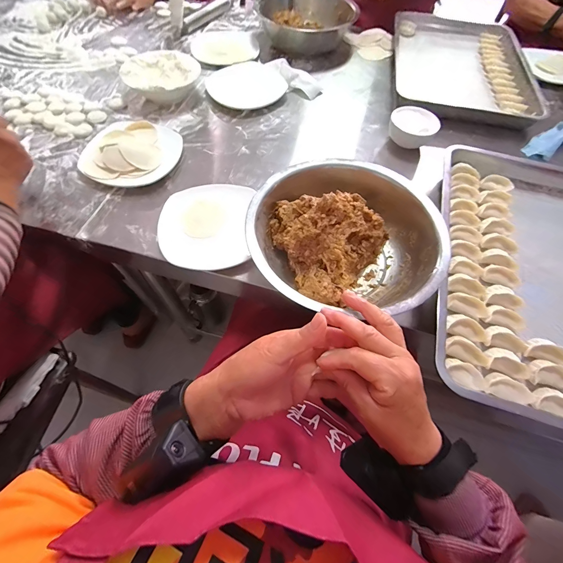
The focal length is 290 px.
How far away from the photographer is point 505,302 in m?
0.43

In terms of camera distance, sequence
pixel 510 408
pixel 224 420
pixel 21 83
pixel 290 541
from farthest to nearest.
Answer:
pixel 21 83
pixel 510 408
pixel 224 420
pixel 290 541

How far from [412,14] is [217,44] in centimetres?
58.0

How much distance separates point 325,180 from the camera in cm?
49.6

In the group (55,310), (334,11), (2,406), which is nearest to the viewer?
(2,406)

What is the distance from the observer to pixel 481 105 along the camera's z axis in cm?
68.8

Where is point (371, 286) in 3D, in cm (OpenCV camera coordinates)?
(14.2, 0.8, 46.3)

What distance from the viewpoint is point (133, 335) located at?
91.8 cm

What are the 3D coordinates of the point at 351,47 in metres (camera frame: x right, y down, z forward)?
(0.195, -0.653, 0.817)

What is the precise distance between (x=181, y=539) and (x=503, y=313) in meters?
0.46

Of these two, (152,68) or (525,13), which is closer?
(152,68)

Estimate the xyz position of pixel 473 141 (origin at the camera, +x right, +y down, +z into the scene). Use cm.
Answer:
(42.4, -30.9, 64.6)

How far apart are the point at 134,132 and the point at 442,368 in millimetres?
677

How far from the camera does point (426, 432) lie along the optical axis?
0.770 ft

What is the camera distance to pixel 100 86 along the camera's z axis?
0.70 m

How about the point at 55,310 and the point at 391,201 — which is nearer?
the point at 391,201

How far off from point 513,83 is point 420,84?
22.0 cm

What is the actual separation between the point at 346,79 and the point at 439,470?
0.85m

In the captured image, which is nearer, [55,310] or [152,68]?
[55,310]

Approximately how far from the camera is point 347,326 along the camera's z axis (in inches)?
10.32

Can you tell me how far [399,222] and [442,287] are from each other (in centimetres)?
13.2

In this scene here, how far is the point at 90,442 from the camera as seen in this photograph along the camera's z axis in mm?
263

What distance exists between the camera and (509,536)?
0.21 metres
